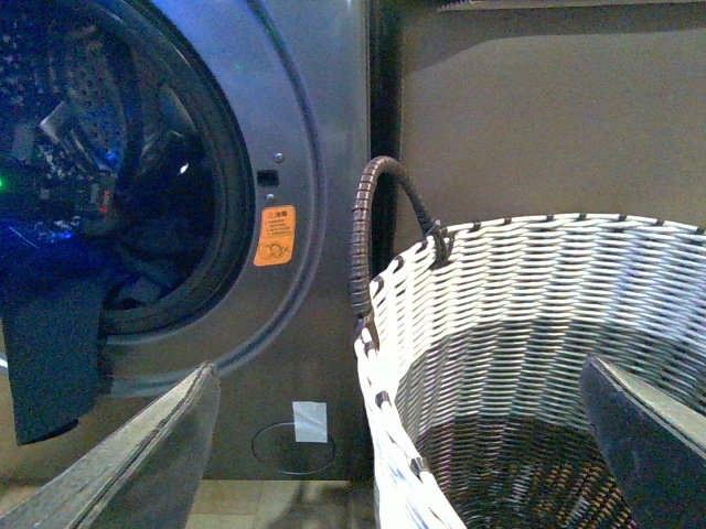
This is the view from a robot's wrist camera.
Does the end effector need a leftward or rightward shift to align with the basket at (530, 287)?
right

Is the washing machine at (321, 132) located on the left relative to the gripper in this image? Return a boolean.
true

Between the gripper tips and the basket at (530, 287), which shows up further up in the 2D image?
the basket at (530, 287)

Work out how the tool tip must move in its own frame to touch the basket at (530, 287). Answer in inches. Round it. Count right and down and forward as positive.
7, 7, 12

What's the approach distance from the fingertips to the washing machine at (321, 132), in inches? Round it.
12

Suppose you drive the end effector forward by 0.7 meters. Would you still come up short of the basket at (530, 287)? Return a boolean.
false

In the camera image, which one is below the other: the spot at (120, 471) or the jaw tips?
the spot at (120, 471)

